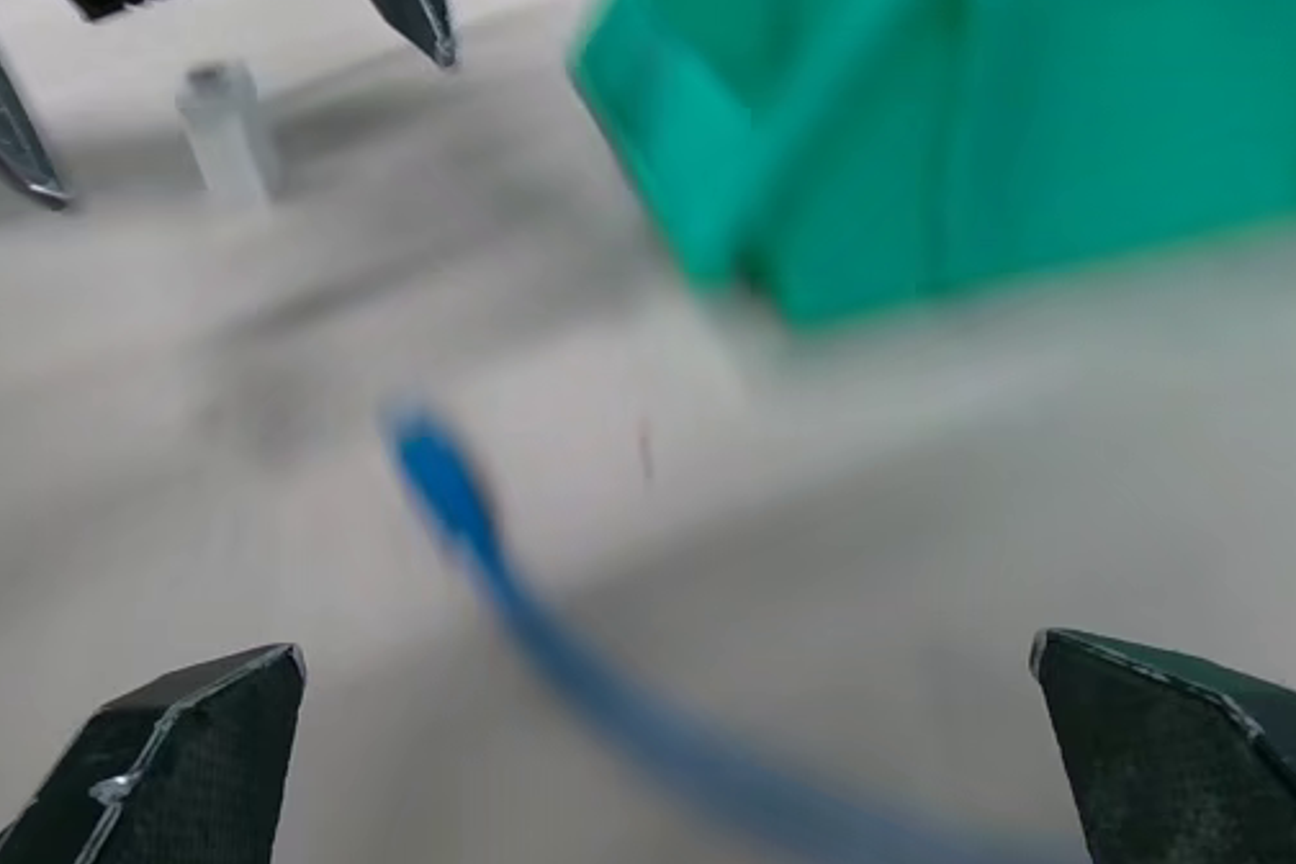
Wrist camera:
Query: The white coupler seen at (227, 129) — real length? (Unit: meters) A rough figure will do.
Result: 0.04m
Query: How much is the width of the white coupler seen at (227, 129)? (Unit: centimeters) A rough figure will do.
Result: 2cm
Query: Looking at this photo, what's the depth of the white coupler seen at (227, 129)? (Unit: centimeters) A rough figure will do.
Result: 27cm
